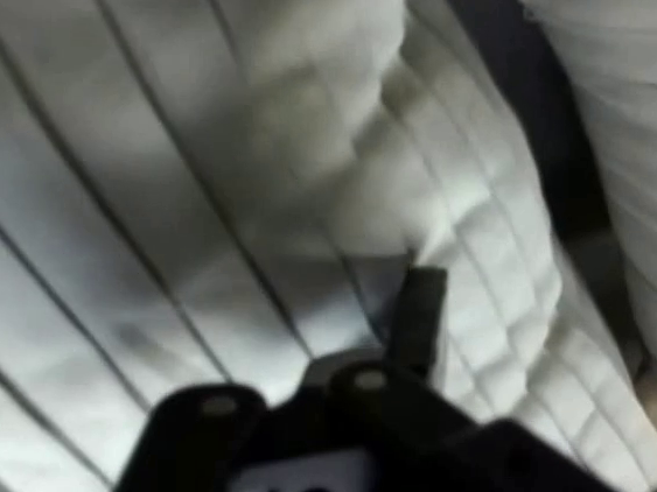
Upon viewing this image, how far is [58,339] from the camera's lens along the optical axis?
14.2 centimetres

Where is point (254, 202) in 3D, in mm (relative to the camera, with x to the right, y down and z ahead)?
(-11, -7, 145)

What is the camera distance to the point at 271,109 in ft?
0.47

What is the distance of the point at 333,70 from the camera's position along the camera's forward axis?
0.478ft

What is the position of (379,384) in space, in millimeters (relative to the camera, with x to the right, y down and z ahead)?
(7, 19, 116)

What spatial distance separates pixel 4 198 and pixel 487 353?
0.10 metres

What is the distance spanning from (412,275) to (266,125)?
0.04 metres

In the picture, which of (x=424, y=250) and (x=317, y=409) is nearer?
(x=317, y=409)

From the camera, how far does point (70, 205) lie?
5.31 inches

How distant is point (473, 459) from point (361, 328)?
0.07 metres

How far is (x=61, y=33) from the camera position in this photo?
0.13 meters

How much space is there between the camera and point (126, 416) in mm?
149

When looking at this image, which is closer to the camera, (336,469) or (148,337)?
(336,469)

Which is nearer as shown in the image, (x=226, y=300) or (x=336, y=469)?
(x=336, y=469)

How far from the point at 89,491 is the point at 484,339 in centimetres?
7.7

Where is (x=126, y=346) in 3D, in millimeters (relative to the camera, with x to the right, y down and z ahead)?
(-31, 16, 146)

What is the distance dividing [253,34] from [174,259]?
0.04 m

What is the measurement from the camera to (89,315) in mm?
142

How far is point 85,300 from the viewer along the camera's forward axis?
0.463 ft

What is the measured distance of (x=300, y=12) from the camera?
13.9 cm

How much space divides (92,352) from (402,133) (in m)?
0.06
